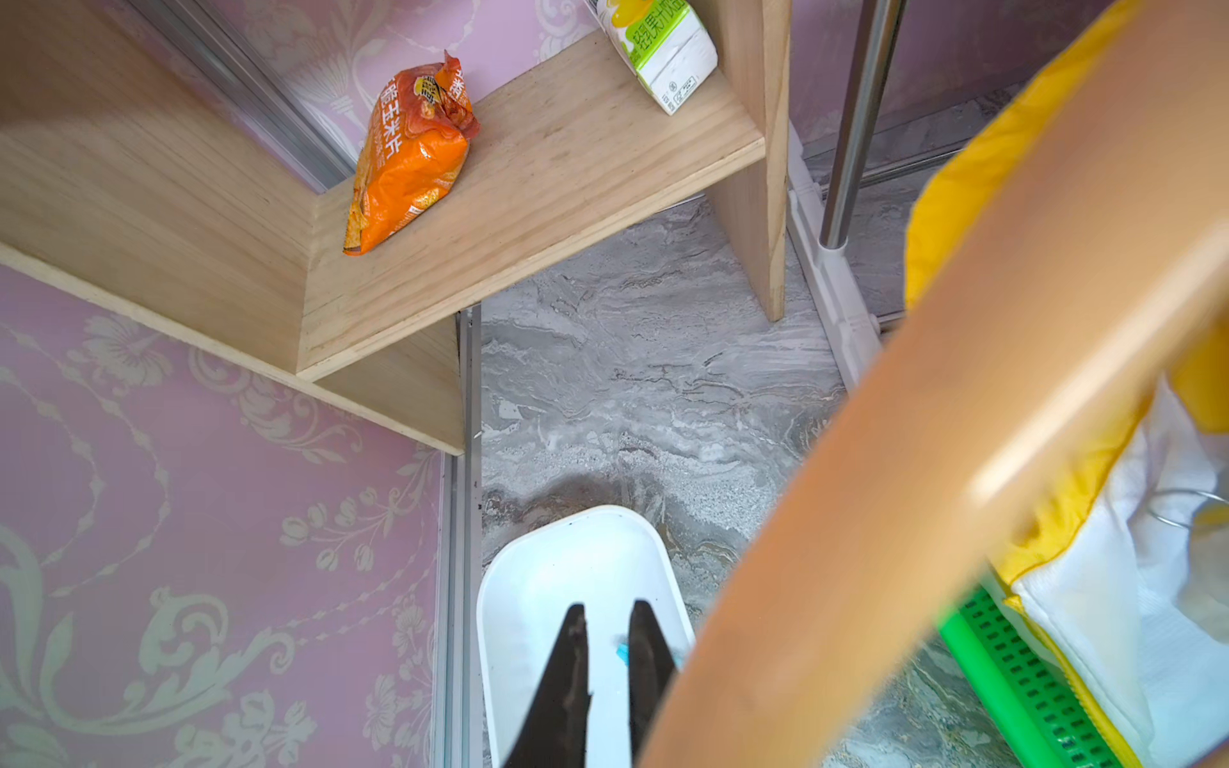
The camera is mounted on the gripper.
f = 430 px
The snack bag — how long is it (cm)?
approx. 16.5 cm

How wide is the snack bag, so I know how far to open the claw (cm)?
approx. 7.5 cm

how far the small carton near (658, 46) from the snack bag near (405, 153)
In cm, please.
approx. 18.3 cm

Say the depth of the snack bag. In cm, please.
approx. 30.3 cm

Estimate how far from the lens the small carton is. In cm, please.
approx. 26.1 cm

